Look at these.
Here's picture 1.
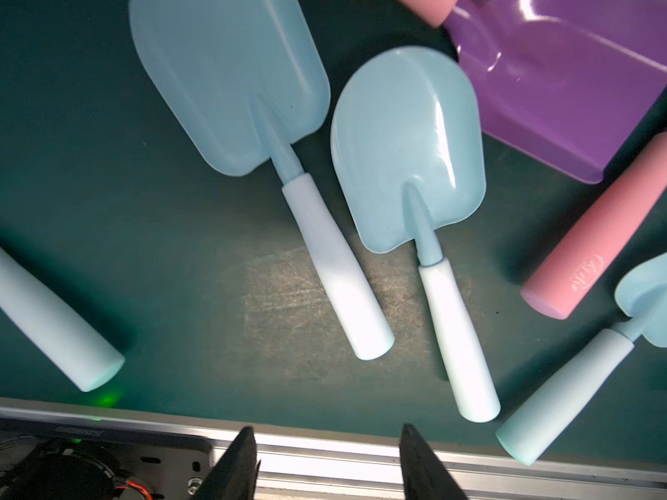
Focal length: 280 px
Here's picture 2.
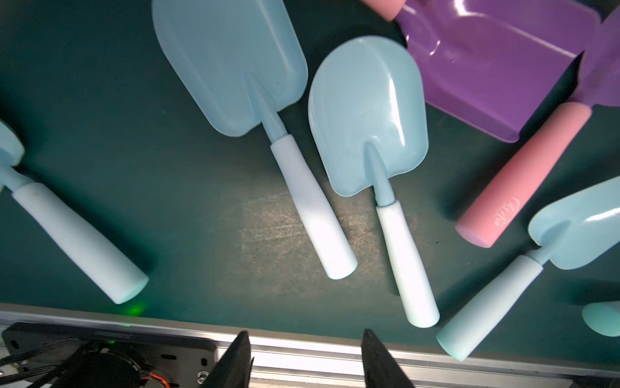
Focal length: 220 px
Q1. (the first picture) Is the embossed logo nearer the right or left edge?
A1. right

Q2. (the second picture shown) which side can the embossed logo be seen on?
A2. right

